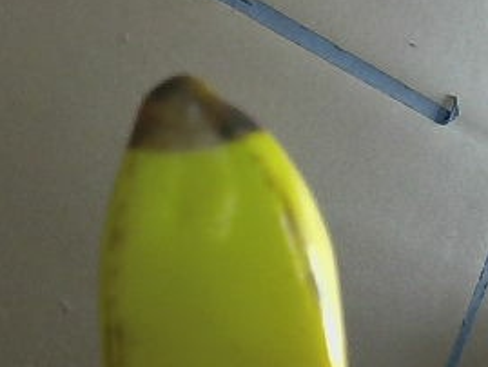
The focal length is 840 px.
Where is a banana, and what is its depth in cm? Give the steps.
Location: (218, 271)
Endpoints: (99, 304), (338, 289)
Apparent size = √((338 - 99)² + (304 - 289)²) = 239 px
Actual size ≈ 3.8 cm
Depth = focal length · actual size / apparent size = 840 · 3.8 / 239 = 13.4 cm
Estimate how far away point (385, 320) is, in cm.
49.9
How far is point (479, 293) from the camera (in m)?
0.544
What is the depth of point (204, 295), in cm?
12.5
